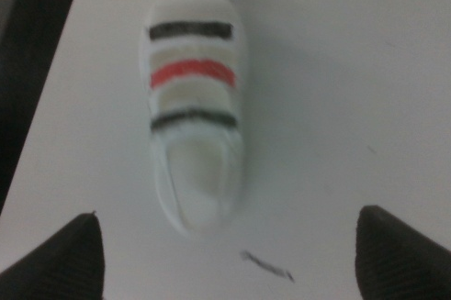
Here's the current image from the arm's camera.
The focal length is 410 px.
### Estimate the camera's range to the shoe at 195,116. Spell it out.
nineteen centimetres

### How far above or below the gripper's pointing line does the shoe at 195,116 sit in the in-hand camera? Spell it out.
up: one centimetre

### Relative to where the hand is now, is the shoe at 195,116 left or right?
left

